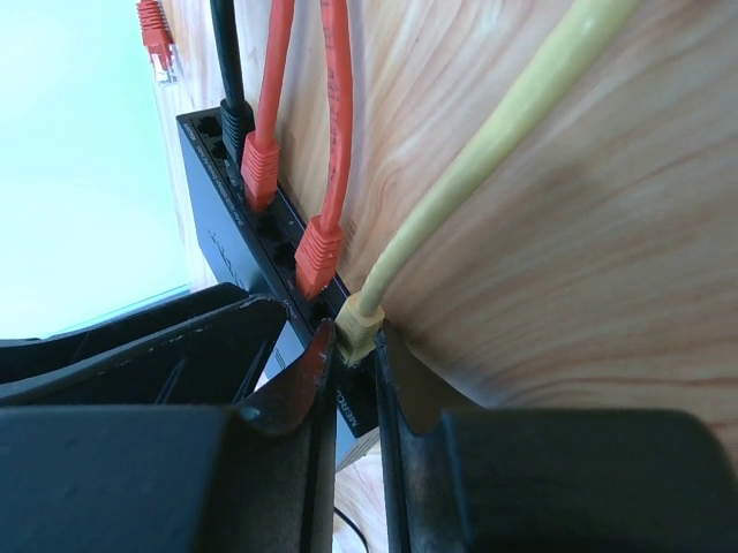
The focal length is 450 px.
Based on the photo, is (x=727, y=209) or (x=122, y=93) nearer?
(x=727, y=209)

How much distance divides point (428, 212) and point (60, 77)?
371 millimetres

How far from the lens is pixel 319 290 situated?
15.9 centimetres

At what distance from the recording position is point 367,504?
0.266m

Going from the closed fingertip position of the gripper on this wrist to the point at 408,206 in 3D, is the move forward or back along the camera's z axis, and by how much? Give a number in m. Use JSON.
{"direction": "back", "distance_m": 0.035}

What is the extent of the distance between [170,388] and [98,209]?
43.0 cm

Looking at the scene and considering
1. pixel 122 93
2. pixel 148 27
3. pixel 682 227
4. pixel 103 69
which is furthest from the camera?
pixel 122 93

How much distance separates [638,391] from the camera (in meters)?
0.075

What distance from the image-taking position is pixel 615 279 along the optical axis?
71 mm

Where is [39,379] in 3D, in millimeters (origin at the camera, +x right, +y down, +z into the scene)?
(-87, 28, 119)

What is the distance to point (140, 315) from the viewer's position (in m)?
0.181

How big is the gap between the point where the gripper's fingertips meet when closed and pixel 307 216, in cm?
5.5

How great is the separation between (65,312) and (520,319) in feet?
2.336

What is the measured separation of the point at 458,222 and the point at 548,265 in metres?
0.024

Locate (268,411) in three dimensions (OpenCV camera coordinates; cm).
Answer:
(-1.7, 2.4, 7.7)

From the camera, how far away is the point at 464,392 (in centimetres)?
12.4

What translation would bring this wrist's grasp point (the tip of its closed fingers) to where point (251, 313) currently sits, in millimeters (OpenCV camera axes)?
(-36, -7, 1)

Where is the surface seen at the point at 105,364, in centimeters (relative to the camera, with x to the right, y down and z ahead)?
(-7.3, 2.5, 12.4)

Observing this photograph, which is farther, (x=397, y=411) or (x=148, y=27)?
(x=148, y=27)

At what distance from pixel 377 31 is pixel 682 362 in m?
0.088

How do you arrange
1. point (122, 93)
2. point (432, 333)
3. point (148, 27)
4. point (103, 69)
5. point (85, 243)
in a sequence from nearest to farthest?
point (432, 333)
point (148, 27)
point (103, 69)
point (122, 93)
point (85, 243)

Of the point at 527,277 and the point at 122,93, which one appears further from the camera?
the point at 122,93

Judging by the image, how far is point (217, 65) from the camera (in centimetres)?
20.4

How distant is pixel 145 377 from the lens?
0.131m

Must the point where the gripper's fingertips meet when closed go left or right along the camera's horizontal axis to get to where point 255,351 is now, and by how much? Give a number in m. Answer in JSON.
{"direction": "left", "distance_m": 0.035}

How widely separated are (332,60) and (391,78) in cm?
1.6

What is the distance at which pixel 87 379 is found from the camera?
122 millimetres
